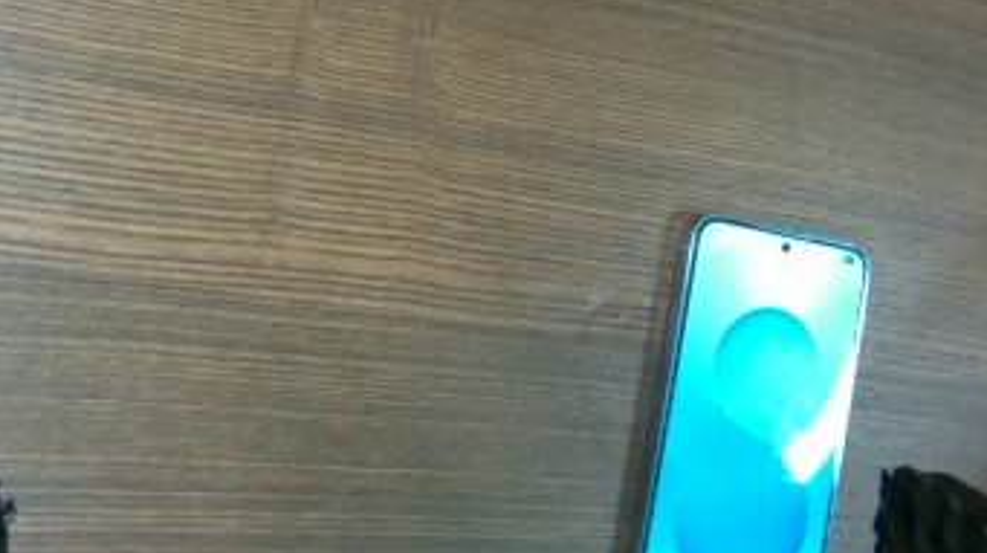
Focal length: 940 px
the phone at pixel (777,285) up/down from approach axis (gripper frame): down by 0.095 metres
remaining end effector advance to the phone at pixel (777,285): 0.194 metres
